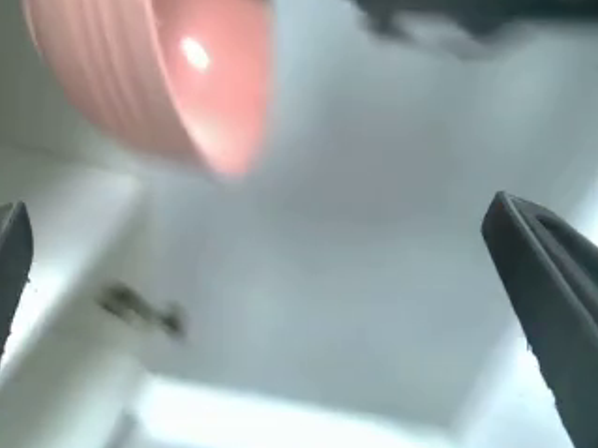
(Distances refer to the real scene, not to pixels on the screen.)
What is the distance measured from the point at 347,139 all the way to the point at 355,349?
0.889 feet

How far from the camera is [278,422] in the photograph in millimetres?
873

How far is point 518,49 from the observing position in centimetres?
50.1

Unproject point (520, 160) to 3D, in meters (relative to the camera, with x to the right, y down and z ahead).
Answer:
(0.187, -0.054, 0.559)

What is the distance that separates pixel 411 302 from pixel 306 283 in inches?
4.40

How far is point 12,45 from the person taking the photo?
1.820 ft

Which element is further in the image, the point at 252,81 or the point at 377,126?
the point at 377,126

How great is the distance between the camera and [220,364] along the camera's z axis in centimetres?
76.1

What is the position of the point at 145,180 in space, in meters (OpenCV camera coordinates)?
(-0.159, -0.044, 0.614)

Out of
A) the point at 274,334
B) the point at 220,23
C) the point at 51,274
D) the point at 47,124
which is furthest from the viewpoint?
the point at 274,334

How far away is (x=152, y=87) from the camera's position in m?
0.225

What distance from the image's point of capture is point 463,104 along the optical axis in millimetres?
531

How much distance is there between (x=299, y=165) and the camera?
1.902 feet

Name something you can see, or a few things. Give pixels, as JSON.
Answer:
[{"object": "pink bowl", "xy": [152, 32]}]

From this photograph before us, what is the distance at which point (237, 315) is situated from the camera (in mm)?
706

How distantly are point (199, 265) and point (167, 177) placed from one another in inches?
4.49

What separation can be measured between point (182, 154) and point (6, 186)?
0.411 m

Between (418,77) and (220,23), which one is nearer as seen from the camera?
(220,23)
